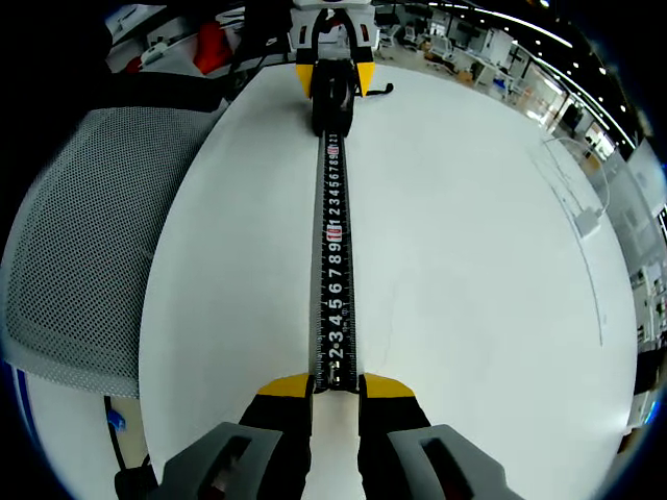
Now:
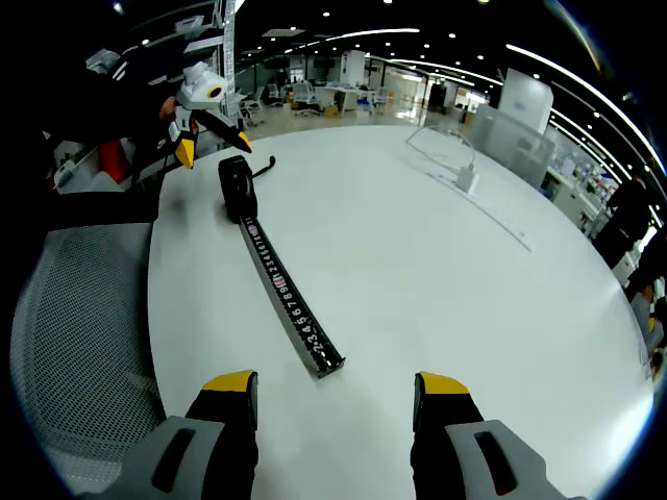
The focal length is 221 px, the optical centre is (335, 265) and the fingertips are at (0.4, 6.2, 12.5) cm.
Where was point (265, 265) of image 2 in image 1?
[326, 201]
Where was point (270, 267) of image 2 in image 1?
[332, 207]
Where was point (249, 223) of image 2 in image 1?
[332, 141]
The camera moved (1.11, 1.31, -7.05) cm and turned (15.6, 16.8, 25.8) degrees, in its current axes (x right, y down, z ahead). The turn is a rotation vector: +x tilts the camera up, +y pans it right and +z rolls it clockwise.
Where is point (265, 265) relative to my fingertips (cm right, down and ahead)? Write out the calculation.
Same point in image 1: (326, 201)
Lens distortion: too large to triangulate
Depth by eye ≈ 23.5 cm
Right of the camera ≈ -7.8 cm
Down from the camera ≈ 0.0 cm
From the fingertips = (right, down, depth) − fingertips = (-7.8, 0.0, 23.5) − (0.4, 6.2, 12.5) = (-8.2, -6.2, 11.0) cm
Between the fingers? no
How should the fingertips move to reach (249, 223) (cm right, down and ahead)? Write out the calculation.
Same point in image 1: (332, 141)
Lens distortion: too large to triangulate
Depth by eye ≈ 28.6 cm
Right of the camera ≈ -11.9 cm
Down from the camera ≈ -5.8 cm
From the fingertips = (right, down, depth) − fingertips = (-11.9, -5.8, 28.6) − (0.4, 6.2, 12.5) = (-12.3, -12.0, 16.1) cm
Between the fingers? no
